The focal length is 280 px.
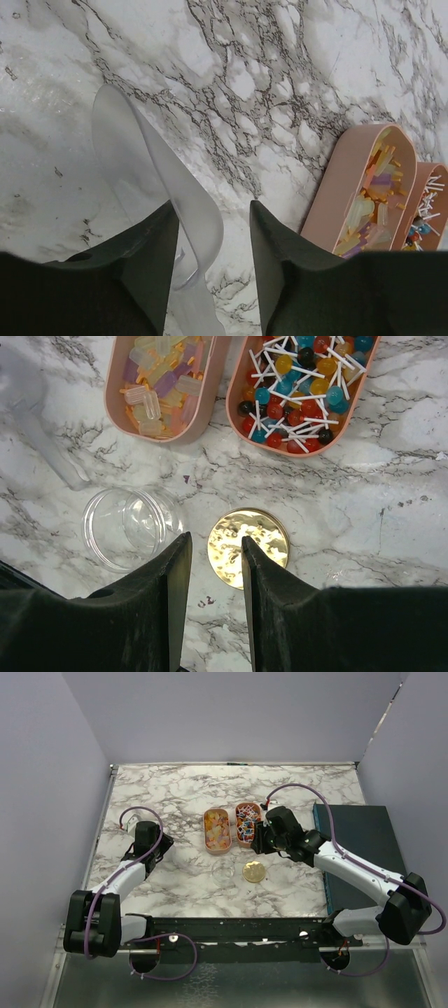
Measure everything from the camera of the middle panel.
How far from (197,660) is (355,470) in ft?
0.88

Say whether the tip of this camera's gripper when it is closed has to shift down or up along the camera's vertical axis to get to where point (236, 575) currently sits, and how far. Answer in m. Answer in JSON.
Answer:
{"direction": "down", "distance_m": 0.051}

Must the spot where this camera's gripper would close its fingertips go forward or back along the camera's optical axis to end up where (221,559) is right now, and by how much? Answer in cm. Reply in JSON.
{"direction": "forward", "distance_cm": 13.5}

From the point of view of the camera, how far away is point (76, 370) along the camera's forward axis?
1.058ft

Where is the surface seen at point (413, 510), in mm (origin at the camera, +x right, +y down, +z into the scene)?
(167, 4, 242)

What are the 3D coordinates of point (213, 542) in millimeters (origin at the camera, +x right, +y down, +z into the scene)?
(-14, 38, 285)

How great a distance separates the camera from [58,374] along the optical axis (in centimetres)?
33.0

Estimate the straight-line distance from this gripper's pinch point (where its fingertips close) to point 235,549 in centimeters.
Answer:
13.3

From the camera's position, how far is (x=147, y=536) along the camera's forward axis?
0.32 metres

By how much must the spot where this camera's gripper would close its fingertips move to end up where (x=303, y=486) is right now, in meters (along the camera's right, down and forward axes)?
(0.081, -0.039, 0.117)

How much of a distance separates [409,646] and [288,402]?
0.806ft

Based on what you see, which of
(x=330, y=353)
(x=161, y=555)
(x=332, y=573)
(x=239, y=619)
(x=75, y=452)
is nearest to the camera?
(x=161, y=555)

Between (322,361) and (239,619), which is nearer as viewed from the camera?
(322,361)

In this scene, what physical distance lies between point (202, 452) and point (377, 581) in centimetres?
21.3

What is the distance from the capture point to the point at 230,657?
0.995ft

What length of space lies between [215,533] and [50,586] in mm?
251

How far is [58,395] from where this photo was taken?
33.3 cm

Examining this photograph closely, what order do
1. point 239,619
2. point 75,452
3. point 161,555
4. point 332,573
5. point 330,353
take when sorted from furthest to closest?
point 75,452, point 239,619, point 332,573, point 330,353, point 161,555

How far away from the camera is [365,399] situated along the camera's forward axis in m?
0.24

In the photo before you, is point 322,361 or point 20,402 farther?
point 20,402

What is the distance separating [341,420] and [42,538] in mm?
384

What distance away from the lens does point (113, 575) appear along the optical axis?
1.100 feet

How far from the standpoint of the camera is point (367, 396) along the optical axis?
244mm

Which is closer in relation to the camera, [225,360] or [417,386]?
[417,386]

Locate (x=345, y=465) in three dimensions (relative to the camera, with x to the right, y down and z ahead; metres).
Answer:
(0.111, -0.038, 0.254)

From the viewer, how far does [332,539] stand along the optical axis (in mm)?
263

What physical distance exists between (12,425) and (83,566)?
0.686 ft
